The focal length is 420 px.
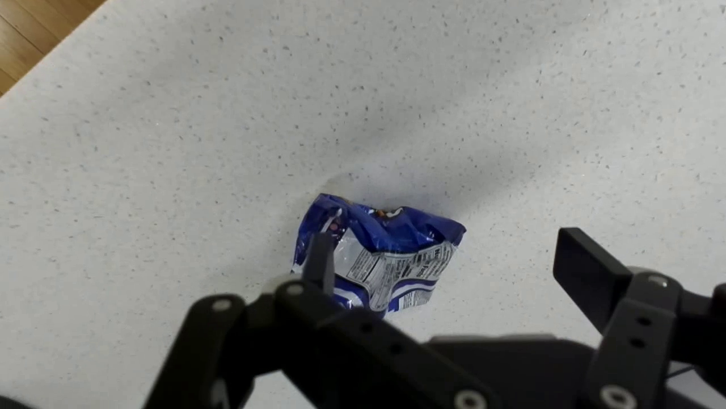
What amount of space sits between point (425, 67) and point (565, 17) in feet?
0.279

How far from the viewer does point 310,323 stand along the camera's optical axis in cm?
9.9

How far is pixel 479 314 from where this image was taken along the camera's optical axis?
1.308ft

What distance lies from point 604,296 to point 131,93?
26.6cm

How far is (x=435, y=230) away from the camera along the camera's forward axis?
0.286 m

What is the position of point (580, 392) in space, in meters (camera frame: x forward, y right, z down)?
(0.075, 0.039, 0.034)

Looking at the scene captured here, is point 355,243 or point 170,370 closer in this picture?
point 170,370

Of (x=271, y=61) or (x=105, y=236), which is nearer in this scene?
(x=271, y=61)

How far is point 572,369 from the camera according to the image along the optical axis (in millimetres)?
88

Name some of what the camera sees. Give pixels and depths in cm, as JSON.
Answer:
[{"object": "blue bag", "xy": [391, 255], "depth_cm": 27.1}]

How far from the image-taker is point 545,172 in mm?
309

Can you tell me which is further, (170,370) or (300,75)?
(300,75)

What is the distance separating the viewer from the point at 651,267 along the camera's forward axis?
0.375 meters

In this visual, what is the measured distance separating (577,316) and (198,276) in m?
0.355

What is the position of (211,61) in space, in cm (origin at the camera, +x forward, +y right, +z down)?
(24.4, -9.1, -8.4)

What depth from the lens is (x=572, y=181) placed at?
12.39 inches

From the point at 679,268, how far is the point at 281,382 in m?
0.397

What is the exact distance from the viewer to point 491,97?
27.1 centimetres
